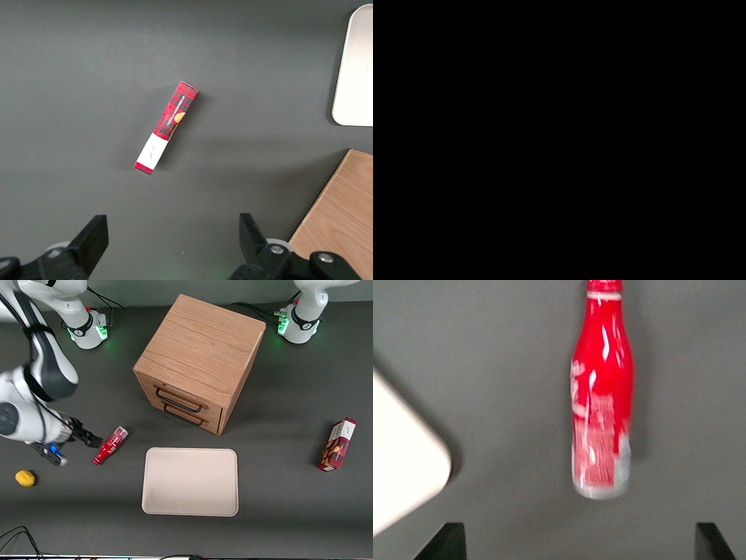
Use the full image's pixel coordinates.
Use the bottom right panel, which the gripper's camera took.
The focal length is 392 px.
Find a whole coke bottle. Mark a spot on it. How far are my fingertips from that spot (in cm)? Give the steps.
Where the fingertips would meet: pixel (576, 530), depth: about 15.5 cm
Whole coke bottle: pixel (600, 390), depth: about 31.2 cm
Ahead = object depth - fingertip depth = 31.2 - 15.5 = 15.7 cm
Right of the fingertips: about 1.0 cm
Down from the fingertips: about -5.7 cm
Distance = sqrt(ahead^2 + right^2 + down^2) = sqrt(15.7^2 + 1.0^2 + (-5.7)^2) = 16.7 cm
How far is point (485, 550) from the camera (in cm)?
41.1
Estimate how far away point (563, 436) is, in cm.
37.4
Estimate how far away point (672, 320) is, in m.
0.34
